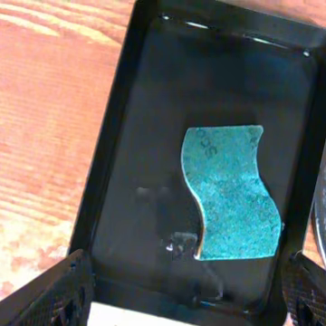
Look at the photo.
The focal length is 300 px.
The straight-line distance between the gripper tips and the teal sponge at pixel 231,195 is 17.6 centimetres.
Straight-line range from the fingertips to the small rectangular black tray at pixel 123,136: 20.3 centimetres.
